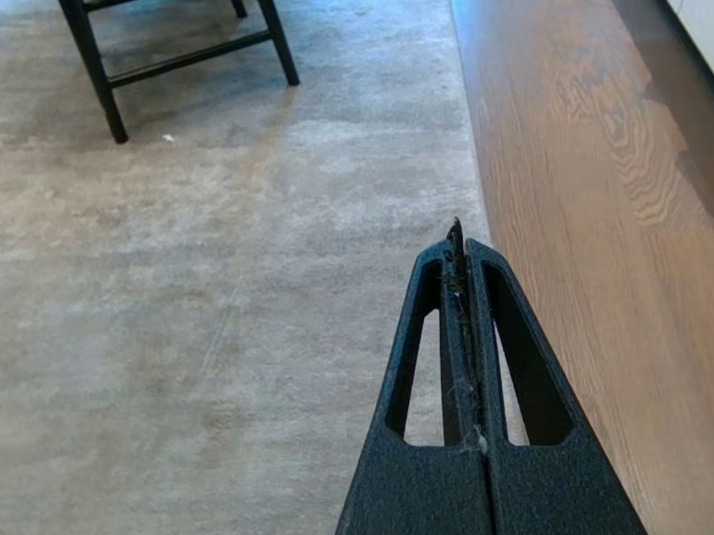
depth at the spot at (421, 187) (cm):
115.5
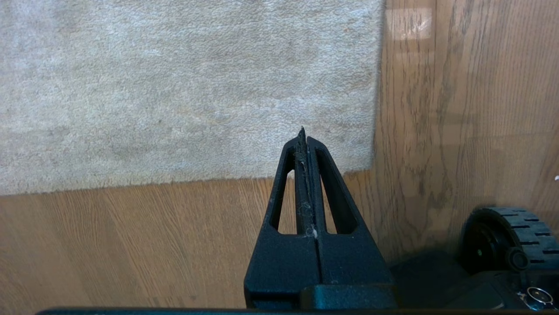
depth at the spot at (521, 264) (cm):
38.8
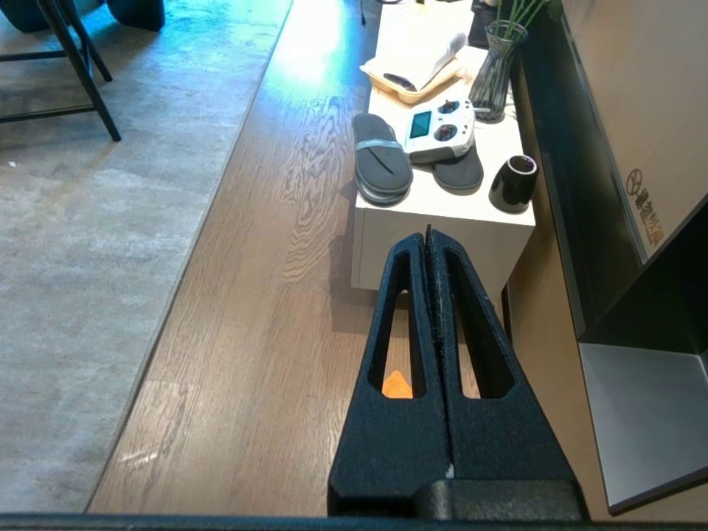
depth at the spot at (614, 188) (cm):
77.4
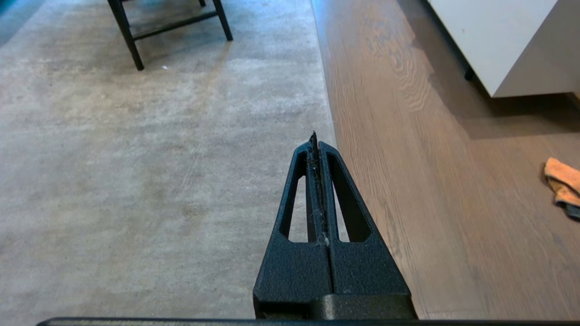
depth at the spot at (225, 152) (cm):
93.7
